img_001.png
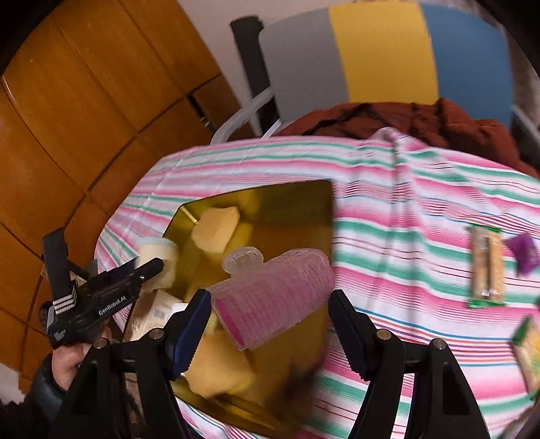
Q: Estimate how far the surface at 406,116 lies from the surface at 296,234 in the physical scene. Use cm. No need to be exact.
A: 61 cm
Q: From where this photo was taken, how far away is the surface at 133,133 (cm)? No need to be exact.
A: 77 cm
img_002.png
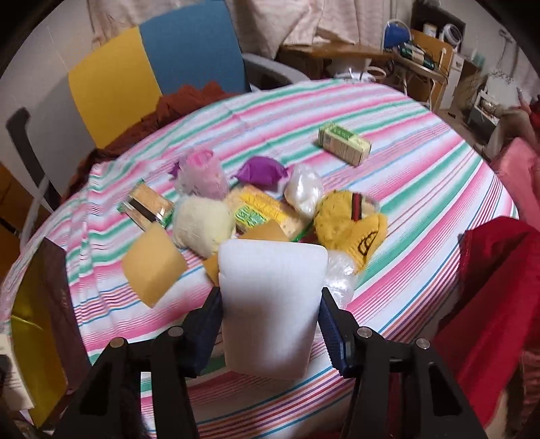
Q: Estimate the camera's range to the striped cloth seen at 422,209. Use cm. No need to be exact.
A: 21 cm
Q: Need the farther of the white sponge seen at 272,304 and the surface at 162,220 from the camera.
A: the surface at 162,220
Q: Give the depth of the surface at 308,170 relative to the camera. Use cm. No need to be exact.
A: 20 cm
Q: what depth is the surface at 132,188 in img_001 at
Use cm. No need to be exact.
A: 83 cm
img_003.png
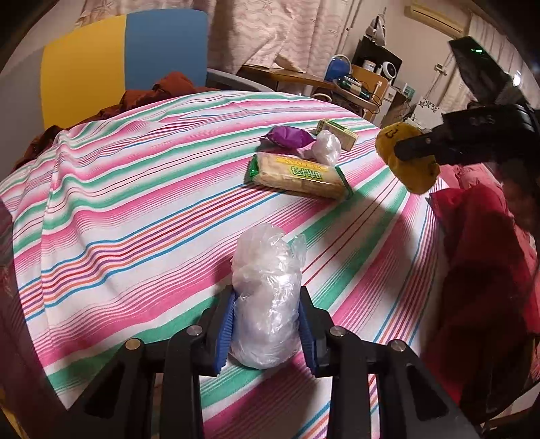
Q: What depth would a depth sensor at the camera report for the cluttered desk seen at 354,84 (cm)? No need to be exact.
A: 124 cm
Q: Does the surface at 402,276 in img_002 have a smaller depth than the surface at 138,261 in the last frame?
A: no
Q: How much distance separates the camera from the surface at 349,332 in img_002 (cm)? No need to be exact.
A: 7 cm
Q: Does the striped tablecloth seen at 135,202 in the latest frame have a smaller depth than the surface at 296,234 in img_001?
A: yes
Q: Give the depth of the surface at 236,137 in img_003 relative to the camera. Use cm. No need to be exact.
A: 26 cm
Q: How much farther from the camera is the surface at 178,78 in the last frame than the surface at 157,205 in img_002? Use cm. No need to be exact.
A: 9 cm
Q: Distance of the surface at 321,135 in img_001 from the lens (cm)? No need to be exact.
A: 53 cm
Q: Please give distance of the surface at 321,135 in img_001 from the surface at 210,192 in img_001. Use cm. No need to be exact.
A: 35 cm
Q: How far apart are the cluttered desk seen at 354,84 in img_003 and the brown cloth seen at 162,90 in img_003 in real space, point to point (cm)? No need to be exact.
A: 161 cm
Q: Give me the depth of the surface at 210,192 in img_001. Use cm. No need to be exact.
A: 43 cm
